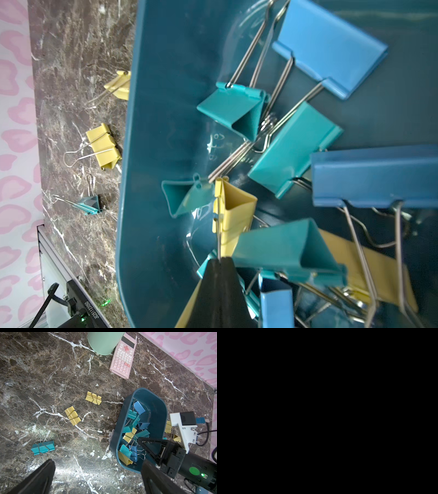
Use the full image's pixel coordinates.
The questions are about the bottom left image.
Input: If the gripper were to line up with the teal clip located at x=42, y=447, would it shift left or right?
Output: Left for the teal clip located at x=42, y=447.
